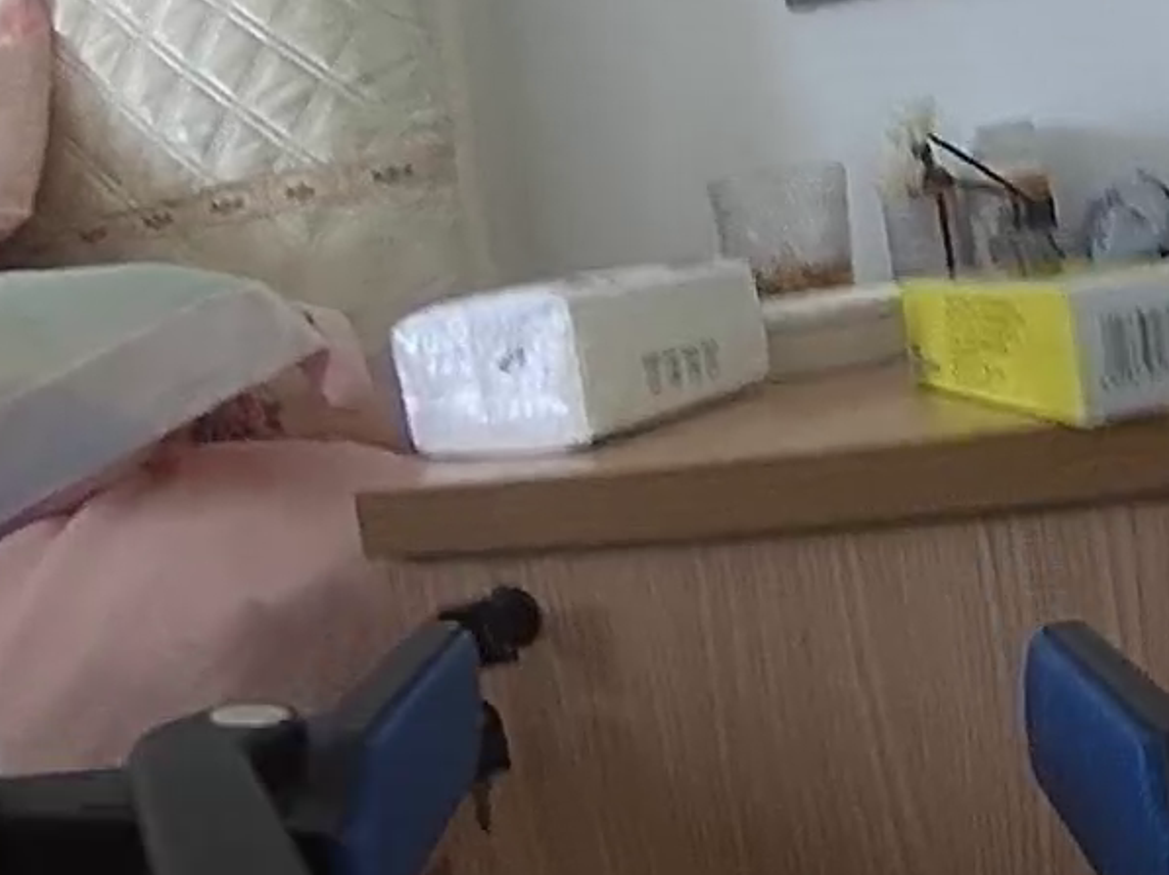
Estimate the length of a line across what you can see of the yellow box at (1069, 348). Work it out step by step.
Physical span ≈ 4.3 cm
Edges: (1064, 274), (1075, 425)
Span in the image = √((1075 - 1064)² + (425 - 274)²) = 151 px
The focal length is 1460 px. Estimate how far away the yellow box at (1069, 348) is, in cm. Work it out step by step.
Depth = focal length × physical span / span in the image = 1460 × 4.3 / 151 = 41.6 cm
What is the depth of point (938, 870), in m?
0.446
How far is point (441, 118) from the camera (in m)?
0.836
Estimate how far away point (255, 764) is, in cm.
9.1
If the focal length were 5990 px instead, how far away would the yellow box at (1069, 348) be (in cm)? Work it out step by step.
Depth = focal length × physical span / span in the image = 5990 × 4.3 / 151 = 170.6 cm
